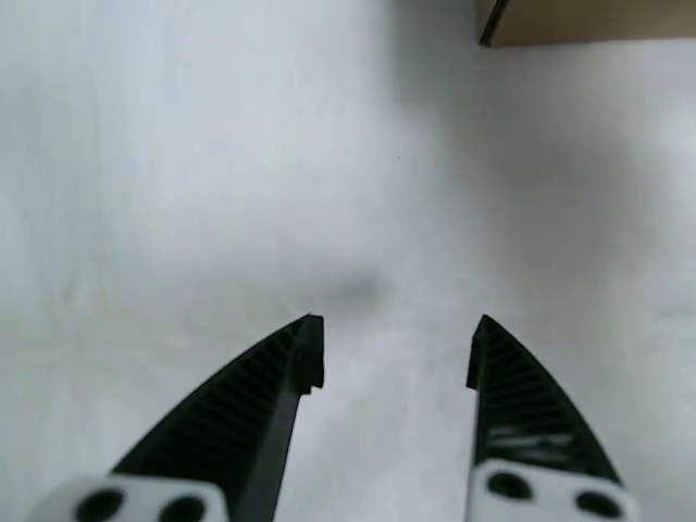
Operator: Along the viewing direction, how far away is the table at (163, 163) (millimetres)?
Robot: It's about 165 mm away.
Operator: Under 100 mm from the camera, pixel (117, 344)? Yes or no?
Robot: no
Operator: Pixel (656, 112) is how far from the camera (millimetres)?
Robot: 159 mm or so.
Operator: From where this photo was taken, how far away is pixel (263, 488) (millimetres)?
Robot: Depth: 88 mm.
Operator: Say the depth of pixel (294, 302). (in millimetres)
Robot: Estimated at 160 mm.
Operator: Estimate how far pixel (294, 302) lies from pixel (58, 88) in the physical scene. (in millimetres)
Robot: Somewhere around 110 mm.
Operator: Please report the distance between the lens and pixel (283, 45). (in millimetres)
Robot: About 166 mm.
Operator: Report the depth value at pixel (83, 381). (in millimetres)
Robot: Depth: 161 mm.
